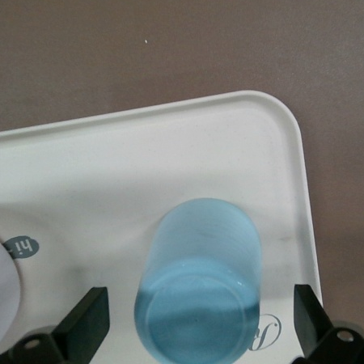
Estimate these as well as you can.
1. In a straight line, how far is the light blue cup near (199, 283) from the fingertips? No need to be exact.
42 mm.
